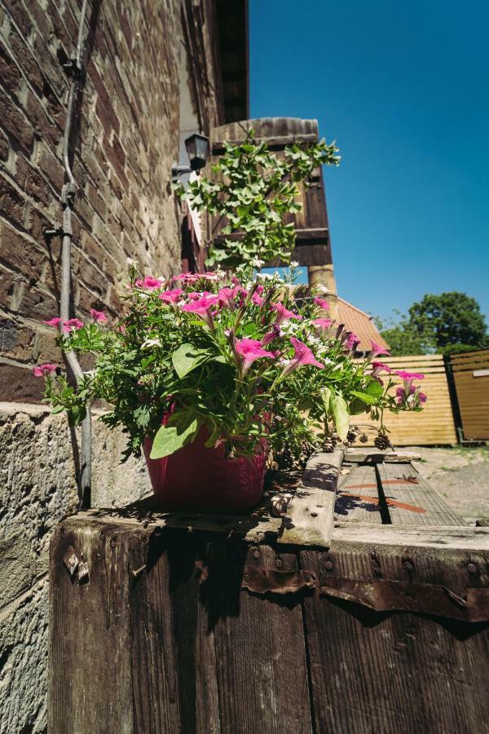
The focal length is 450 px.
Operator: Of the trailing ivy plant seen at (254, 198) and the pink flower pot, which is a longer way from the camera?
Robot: My answer is the trailing ivy plant.
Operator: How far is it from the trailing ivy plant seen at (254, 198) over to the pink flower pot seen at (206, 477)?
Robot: approx 1.52m
